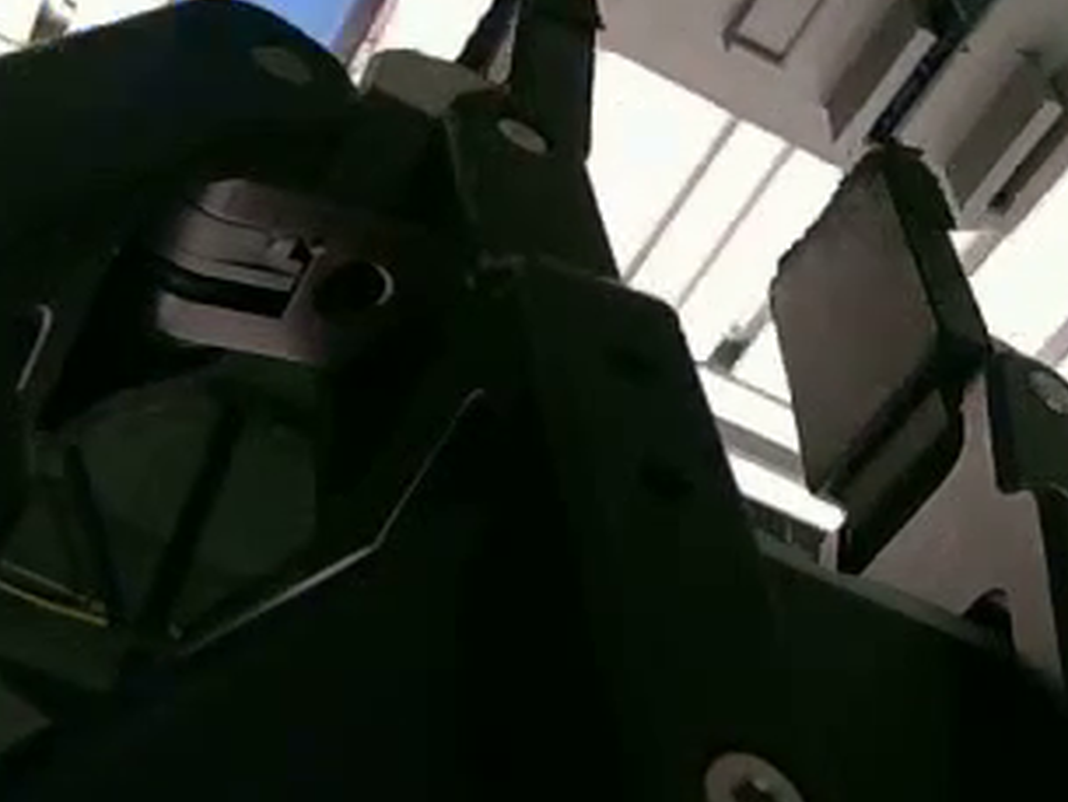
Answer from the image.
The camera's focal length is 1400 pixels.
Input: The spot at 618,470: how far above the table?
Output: About 10.1 in
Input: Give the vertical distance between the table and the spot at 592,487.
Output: About 10.2 in
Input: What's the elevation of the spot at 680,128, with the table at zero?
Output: About 0.0 in
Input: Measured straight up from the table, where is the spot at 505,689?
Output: About 10.5 in
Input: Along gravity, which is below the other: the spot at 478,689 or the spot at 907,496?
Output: The spot at 907,496
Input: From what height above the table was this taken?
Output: About 12.5 in
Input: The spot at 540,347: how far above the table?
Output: About 9.8 in
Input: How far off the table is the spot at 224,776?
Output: About 10.9 in
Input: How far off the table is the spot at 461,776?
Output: About 10.8 in
